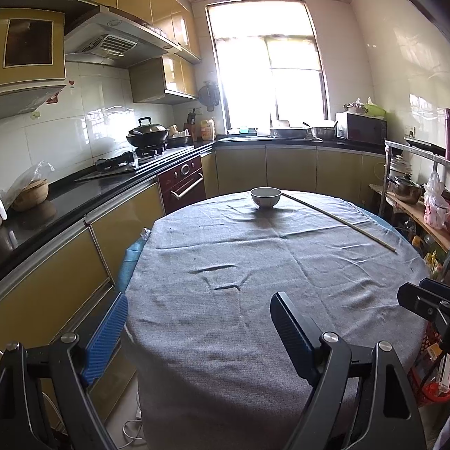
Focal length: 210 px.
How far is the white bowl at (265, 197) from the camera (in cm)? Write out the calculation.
Physical span ~ 10.2 cm
Edges: (251, 198), (280, 198)
Apparent span = 280 - 251 = 29 px
Depth = focal length * physical span / apparent span = 210 * 10.2 / 29 = 73.9 cm
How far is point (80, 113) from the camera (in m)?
1.007
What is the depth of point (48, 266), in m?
0.440
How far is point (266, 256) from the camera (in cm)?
50.2
